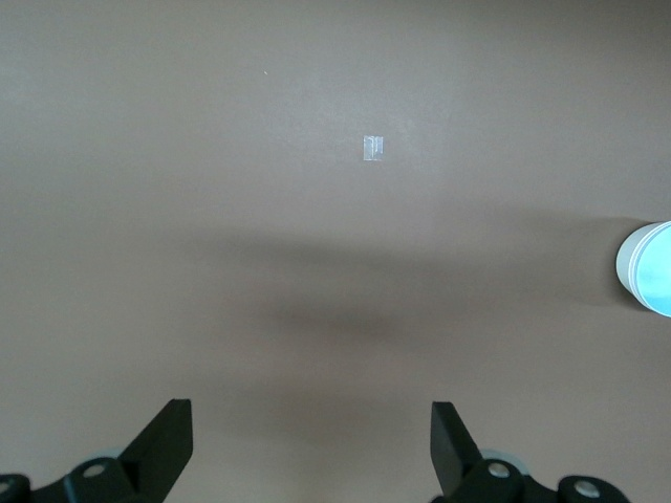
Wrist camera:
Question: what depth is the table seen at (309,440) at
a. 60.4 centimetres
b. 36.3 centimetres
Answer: a. 60.4 centimetres

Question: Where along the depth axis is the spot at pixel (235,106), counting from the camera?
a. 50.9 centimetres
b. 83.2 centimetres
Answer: a. 50.9 centimetres

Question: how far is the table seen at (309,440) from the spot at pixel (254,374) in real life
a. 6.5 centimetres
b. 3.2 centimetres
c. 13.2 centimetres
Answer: c. 13.2 centimetres

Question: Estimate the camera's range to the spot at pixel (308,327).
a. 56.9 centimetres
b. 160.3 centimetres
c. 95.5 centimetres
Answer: a. 56.9 centimetres

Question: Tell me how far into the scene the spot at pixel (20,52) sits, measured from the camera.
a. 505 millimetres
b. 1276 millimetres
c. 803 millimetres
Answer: a. 505 millimetres

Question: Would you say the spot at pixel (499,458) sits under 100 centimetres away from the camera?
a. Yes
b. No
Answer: a. Yes

